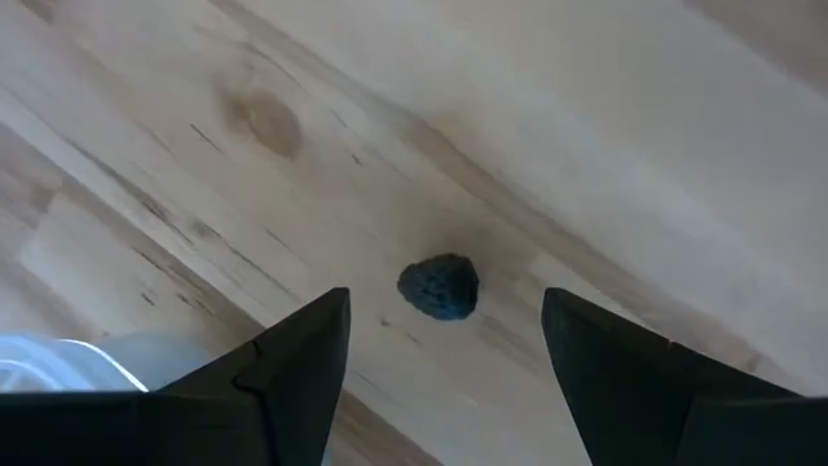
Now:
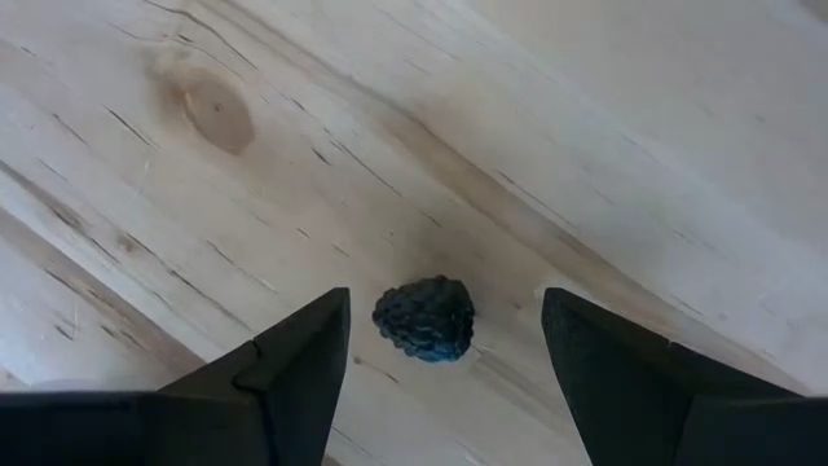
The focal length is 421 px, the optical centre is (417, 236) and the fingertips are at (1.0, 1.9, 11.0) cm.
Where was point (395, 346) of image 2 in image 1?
[415, 308]
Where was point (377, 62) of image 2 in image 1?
[398, 83]
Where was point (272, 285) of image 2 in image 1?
[314, 263]
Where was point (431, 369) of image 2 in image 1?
[444, 327]
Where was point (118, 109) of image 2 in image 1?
[196, 123]
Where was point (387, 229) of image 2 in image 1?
[408, 216]
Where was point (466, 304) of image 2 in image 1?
[472, 276]
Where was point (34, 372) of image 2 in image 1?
[125, 330]
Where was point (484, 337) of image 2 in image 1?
[486, 303]
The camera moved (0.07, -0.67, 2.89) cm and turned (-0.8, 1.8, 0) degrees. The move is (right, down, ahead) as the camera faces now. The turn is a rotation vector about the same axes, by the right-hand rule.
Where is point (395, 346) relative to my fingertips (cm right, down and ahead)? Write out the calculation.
In image 1: (415, 308)
Lens distortion: small
With the camera's turn undone = (415, 308) rotated by (0.8, -1.8, 0) degrees = (402, 302)
Shift in y = 302 - 346 = -44 px
Pixels from centre = 302 - 236 = 66 px
Depth = (focal length · move down - pixels from centre · move ahead) / shift = (421 · (-0.67) - 66 · 2.89) / (-44) = (-282.07 - 190.74) / (-44) = -472.81 / (-44) = 10.7 cm
Right of the camera = (x - centre x) · depth / focal length = (395 - 417) · 10.7 / 421 = -0.6 cm
Down from the camera = (y - centre y) · depth / focal length = (346 - 236) · 10.7 / 421 = 2.8 cm
Offset = (right, down, depth) - fingertips = (-0.6, 2.8, 10.7) - (1.0, 1.9, 11.0) = (-1.6, 0.9, -0.3) cm
Between the fingers? yes
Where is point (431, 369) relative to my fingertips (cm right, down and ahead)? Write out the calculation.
In image 1: (444, 327)
Lens distortion: small
With the camera's turn undone = (444, 327) rotated by (0.8, -1.8, 0) degrees = (431, 321)
Shift in y = 321 - 369 = -48 px
Pixels from centre = 321 - 236 = 85 px
Depth = (focal length · move down - pixels from centre · move ahead) / shift = (421 · (-0.67) - 85 · 2.89) / (-48) = (-282.07 - 245.65) / (-48) = -527.72 / (-48) = 11.0 cm
Right of the camera = (x - centre x) · depth / focal length = (431 - 417) · 11.0 / 421 = 0.4 cm
Down from the camera = (y - centre y) · depth / focal length = (369 - 236) · 11.0 / 421 = 3.5 cm
Offset = (right, down, depth) - fingertips = (0.4, 3.5, 11.0) - (1.0, 1.9, 11.0) = (-0.6, 1.6, 0.0) cm
Between the fingers? maybe
